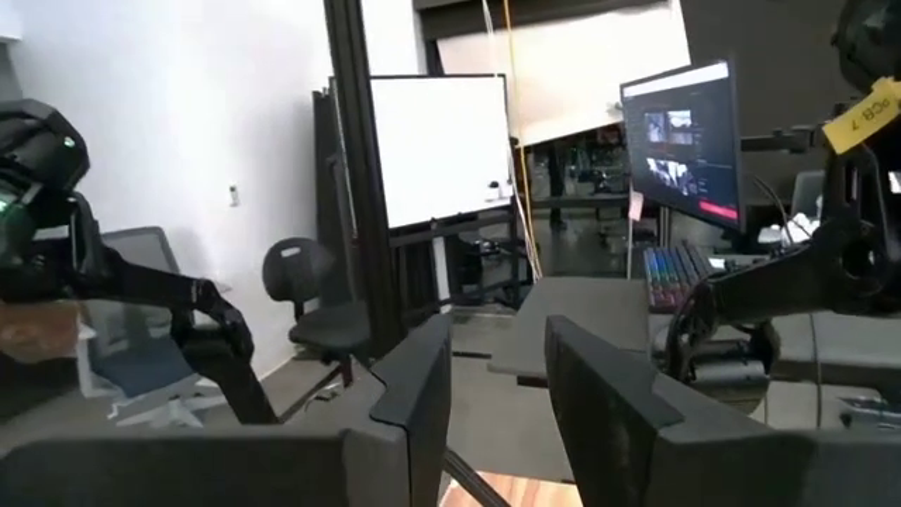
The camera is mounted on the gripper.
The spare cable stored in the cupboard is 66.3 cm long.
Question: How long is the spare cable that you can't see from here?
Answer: 66.3 cm

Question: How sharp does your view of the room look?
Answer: Somewhat soft and blurry

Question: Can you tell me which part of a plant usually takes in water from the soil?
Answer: The roots

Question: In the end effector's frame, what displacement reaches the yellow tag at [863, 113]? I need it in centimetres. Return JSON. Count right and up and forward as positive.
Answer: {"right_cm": 16.9, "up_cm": 4.4, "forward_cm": 11.4}

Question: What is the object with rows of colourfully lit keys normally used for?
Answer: Typing on a computer

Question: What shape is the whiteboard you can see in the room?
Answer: The whiteboard is rectangular.

